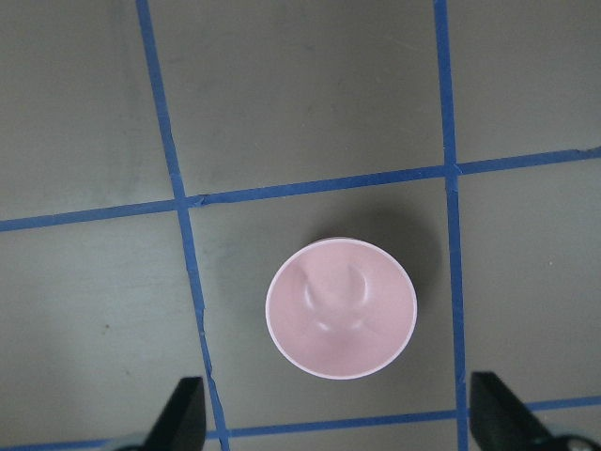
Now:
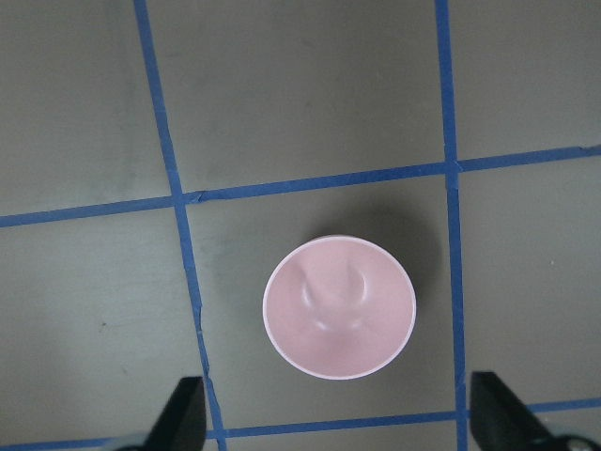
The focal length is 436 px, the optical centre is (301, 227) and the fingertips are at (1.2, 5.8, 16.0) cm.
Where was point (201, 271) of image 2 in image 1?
[204, 273]
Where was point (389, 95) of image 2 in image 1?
[389, 99]
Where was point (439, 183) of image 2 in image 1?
[439, 186]
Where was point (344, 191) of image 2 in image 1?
[345, 194]
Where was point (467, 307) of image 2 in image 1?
[467, 308]
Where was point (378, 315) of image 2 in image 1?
[379, 315]
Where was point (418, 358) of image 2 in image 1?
[418, 358]
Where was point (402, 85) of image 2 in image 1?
[402, 89]
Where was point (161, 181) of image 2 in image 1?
[164, 185]
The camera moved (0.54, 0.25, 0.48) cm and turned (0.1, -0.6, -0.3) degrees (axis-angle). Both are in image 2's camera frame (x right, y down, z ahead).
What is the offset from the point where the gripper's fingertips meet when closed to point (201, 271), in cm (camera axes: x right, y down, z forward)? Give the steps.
Same point in image 1: (204, 273)
Lens distortion: small
Corrected for the turn = (204, 273) rotated by (-0.1, 0.6, 0.3) degrees = (209, 273)
Parallax in x = 209 − 201 = 8 px, too small to triangulate
Depth by eye ≈ 37.4 cm
Right of the camera = (x − centre x) × depth ÷ focal length = (201 − 301) × 37.4 ÷ 436 = -8.6 cm
Down from the camera = (y − centre y) × depth ÷ focal length = (271 − 227) × 37.4 ÷ 436 = 3.8 cm
Offset = (right, down, depth) − fingertips = (-8.6, 3.8, 37.4) − (1.2, 5.8, 16.0) = (-9.8, -2.0, 21.4) cm
Would closing now pinch that exact spot? no
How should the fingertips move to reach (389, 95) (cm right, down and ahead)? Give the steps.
Same point in image 1: (389, 99)
Lens distortion: small
Corrected for the turn = (389, 99) rotated by (-0.1, 0.6, 0.3) degrees = (394, 100)
Parallax in x = 394 − 389 = 5 px, too small to triangulate
Depth by eye ≈ 33.3 cm
Right of the camera = (x − centre x) × depth ÷ focal length = (389 − 301) × 33.3 ÷ 436 = 6.7 cm
Down from the camera = (y − centre y) × depth ÷ focal length = (95 − 227) × 33.3 ÷ 436 = -10.1 cm
Offset = (right, down, depth) − fingertips = (6.7, -10.1, 33.3) − (1.2, 5.8, 16.0) = (5.5, -15.9, 17.3) cm
Would closing now pinch that exact spot? no
